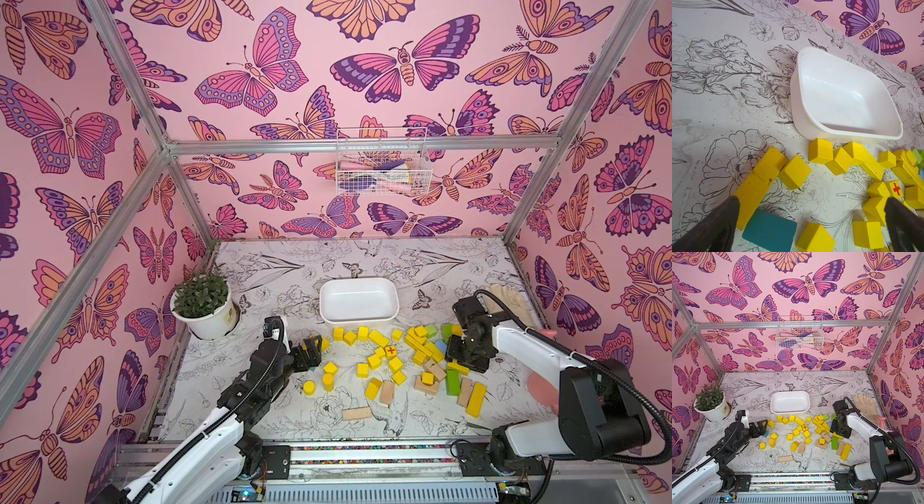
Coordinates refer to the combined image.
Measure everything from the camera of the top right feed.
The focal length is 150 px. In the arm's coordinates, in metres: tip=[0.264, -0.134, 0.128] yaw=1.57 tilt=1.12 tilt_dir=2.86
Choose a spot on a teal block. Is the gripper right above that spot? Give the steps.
Teal block: at (769, 232)
Spot straight below the gripper: (767, 214)
Gap right in the picture: about 0.002 m
Gap up in the picture: about -0.016 m
Picture right, in the arm's axes = (cos(yaw), sin(yaw)) = (cos(1.57), sin(1.57)) = (0.001, 1.000)
Picture up, in the arm's axes = (-sin(yaw), cos(yaw)) = (-1.000, 0.001)
Move = gap right * picture right + gap up * picture up = 0.002 * (0.001, 1.000) + (-0.016) * (-1.000, 0.001) = (0.016, 0.002) m
New position = tip + move = (0.264, -0.134) + (0.016, 0.002) = (0.280, -0.132) m
Length of the move = sqrt(0.016^2 + 0.002^2) = 0.016 m
Lined up (within 0.02 m)? 0.016 < 0.02, so yes
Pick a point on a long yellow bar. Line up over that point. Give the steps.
Long yellow bar: at (759, 182)
Spot straight below the gripper: (767, 214)
Gap right in the picture: about -0.015 m
Gap up in the picture: about 0.032 m
Picture right, in the arm's axes = (cos(yaw), sin(yaw)) = (cos(1.57), sin(1.57)) = (0.001, 1.000)
Picture up, in the arm's axes = (-sin(yaw), cos(yaw)) = (-1.000, 0.001)
Move = gap right * picture right + gap up * picture up = -0.015 * (0.001, 1.000) + 0.032 * (-1.000, 0.001) = (-0.032, -0.015) m
New position = tip + move = (0.264, -0.134) + (-0.032, -0.015) = (0.232, -0.149) m
Length of the move = sqrt((-0.032)^2 + (-0.015)^2) = 0.035 m
Lined up before the move (within 0.02 m)? 0.035 >= 0.02, so no
